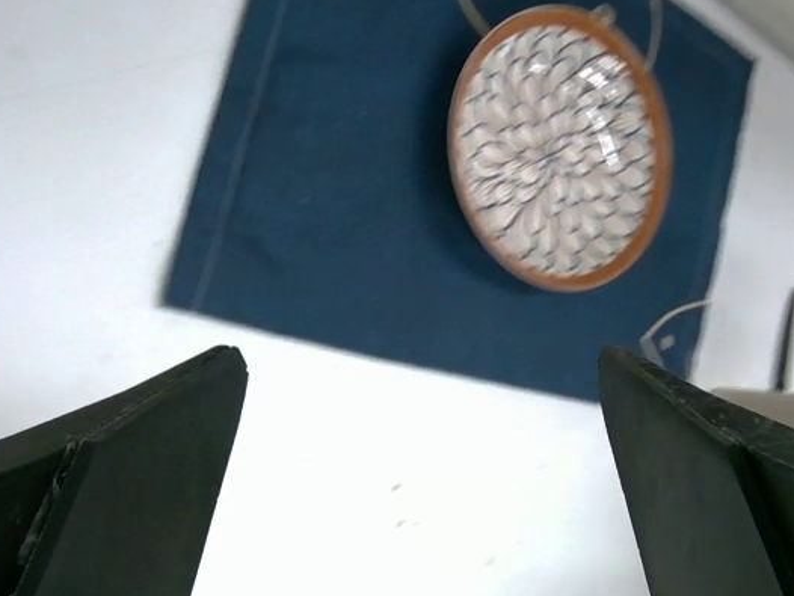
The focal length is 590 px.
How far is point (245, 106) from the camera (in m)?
0.352
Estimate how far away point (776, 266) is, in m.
0.617
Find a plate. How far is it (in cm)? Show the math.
Location: (557, 118)
Opposite edges: (560, 6), (560, 290)
Span in pixels = 290 - 6 = 284 px
True span ≈ 20.5 cm
Depth = focal length × true span / span in pixels = 590 × 20.5 / 284 = 42.6 cm
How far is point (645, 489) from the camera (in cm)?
11.8
